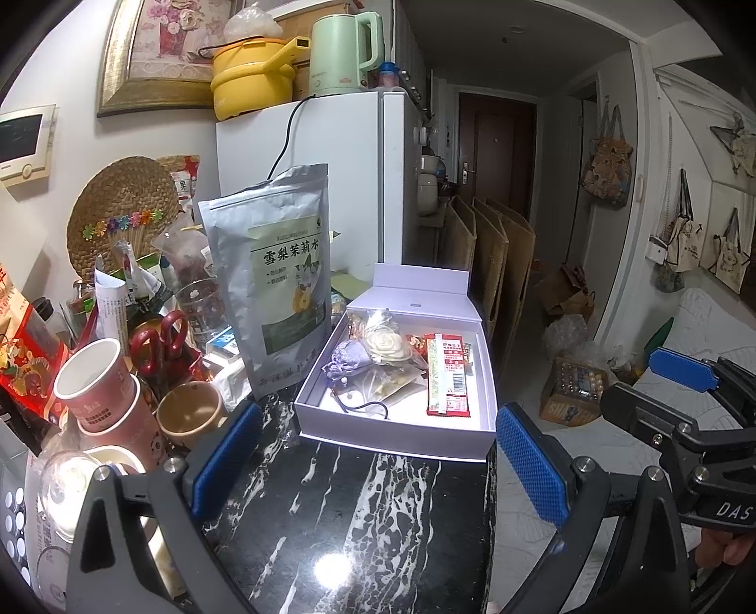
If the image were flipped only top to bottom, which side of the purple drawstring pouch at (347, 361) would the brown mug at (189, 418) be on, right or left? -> Left.
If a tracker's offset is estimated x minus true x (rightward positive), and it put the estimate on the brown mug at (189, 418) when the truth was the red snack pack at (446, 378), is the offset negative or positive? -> Negative.
